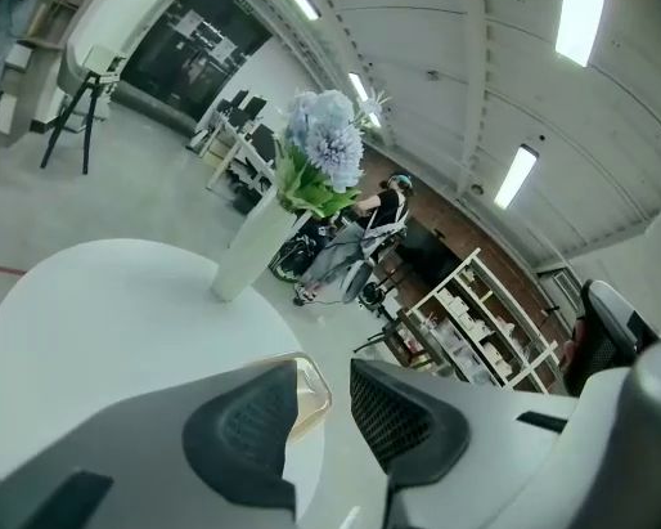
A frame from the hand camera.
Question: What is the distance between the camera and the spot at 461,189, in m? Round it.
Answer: 3.37 m from the camera.

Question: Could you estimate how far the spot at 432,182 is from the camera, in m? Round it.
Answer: Approximately 4.02 m.

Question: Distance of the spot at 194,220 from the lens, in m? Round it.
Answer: Looks like 1.60 m.

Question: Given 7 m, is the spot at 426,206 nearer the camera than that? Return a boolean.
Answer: True

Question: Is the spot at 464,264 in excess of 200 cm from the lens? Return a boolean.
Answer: True

